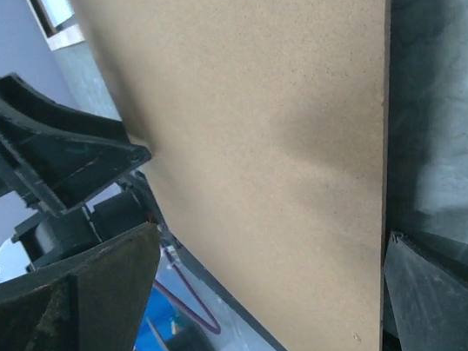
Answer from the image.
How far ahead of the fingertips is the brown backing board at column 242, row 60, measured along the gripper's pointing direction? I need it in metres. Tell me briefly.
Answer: I'd say 0.053 m.
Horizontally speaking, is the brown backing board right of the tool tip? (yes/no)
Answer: No.
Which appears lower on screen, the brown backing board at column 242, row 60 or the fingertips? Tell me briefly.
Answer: In the 2D image, the fingertips appear lower than the brown backing board at column 242, row 60.
